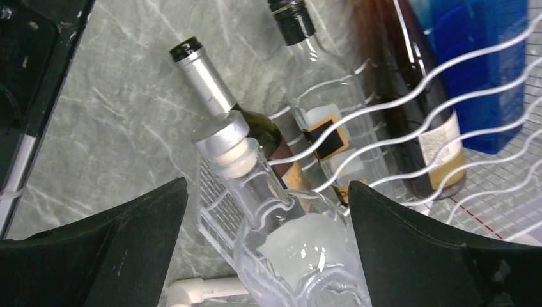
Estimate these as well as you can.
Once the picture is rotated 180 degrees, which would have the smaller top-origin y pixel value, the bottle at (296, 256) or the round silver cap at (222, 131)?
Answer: the bottle
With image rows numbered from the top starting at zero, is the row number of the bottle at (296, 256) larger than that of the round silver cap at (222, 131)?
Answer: yes
